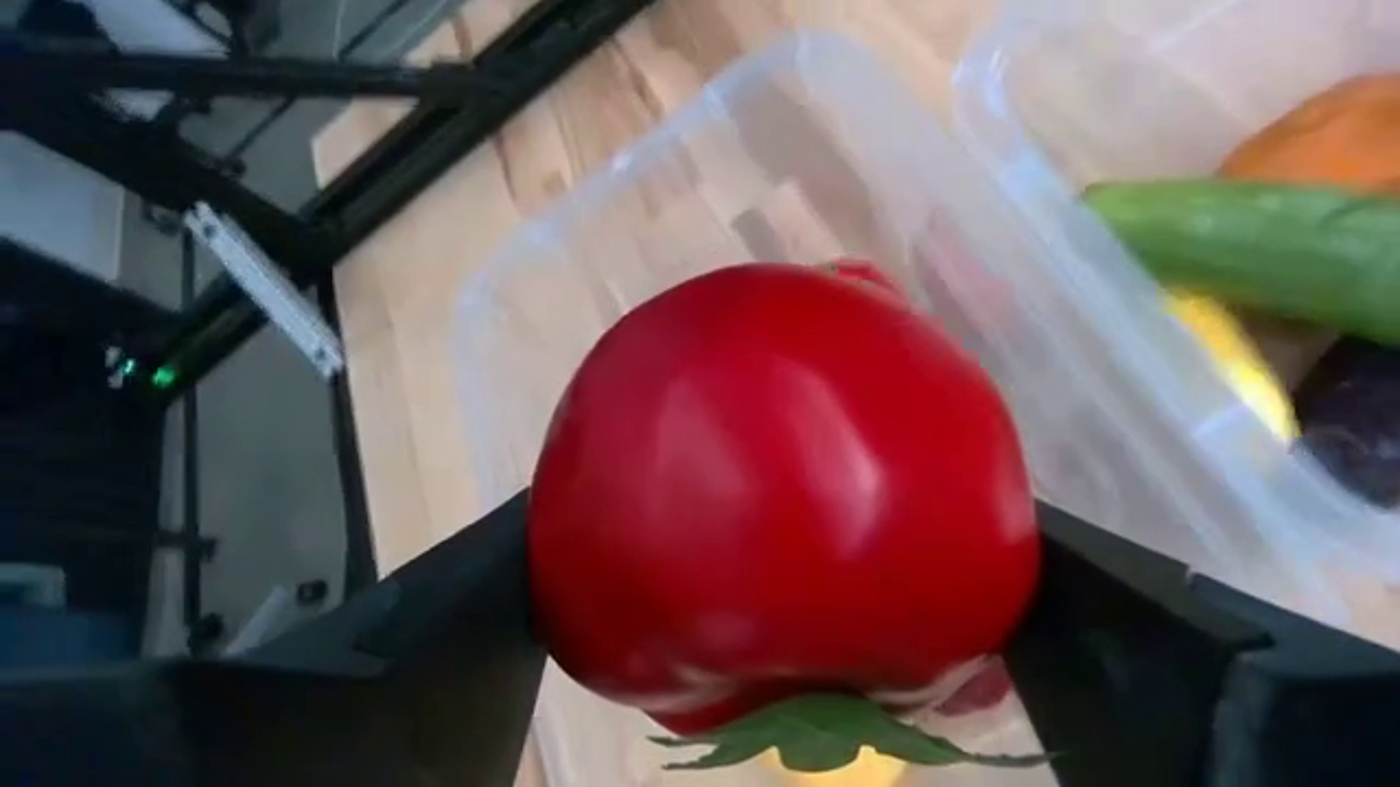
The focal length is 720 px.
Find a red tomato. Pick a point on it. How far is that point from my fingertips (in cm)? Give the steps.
Where the fingertips would meet: at (784, 518), depth ~ 10.9 cm
Red tomato: at (784, 545), depth ~ 6.9 cm
Forward = object depth - fingertip depth = 6.9 - 10.9 = -4.0 cm
Right of the fingertips ~ -0.4 cm
Down from the fingertips ~ -0.4 cm
Distance = sqrt(forward**2 + right**2 + down**2) = sqrt((-4.0)**2 + (-0.4)**2 + (-0.4)**2) = 4.0 cm
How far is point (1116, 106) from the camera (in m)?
0.35
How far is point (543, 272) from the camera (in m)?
0.29
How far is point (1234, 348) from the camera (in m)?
0.24
